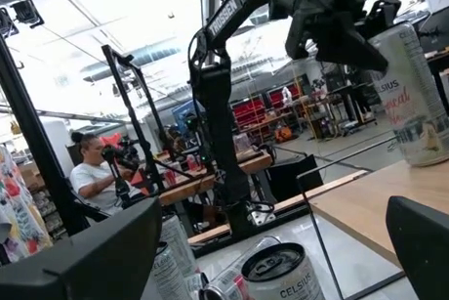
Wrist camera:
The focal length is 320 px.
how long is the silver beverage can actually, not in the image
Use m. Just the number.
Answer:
0.16
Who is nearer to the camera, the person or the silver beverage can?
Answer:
silver beverage can
